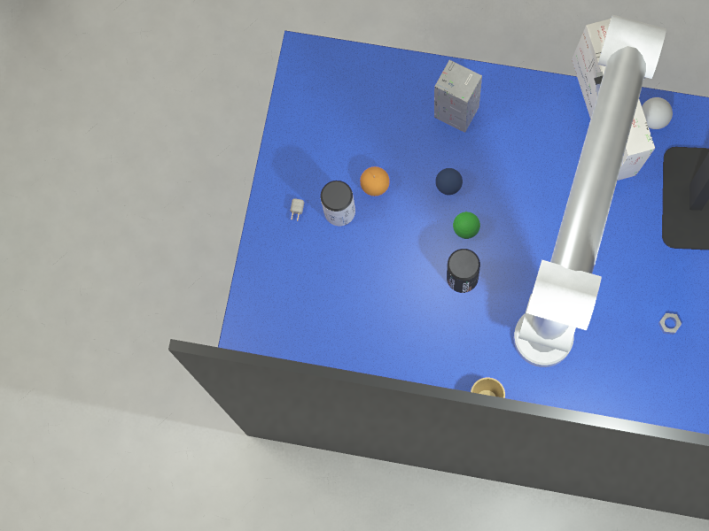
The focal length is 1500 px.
Depth to the surface at (190, 91), please. A rough figure will do. Spell it out.
Answer:
Four hundred seven centimetres
Depth to the ball at (466, 225), please. A rough figure will do. Spell it out.
Answer:
Three hundred nine centimetres
Depth to the surface at (633, 260), please. A rough figure will do. Spell it out.
Answer:
Three hundred eleven centimetres
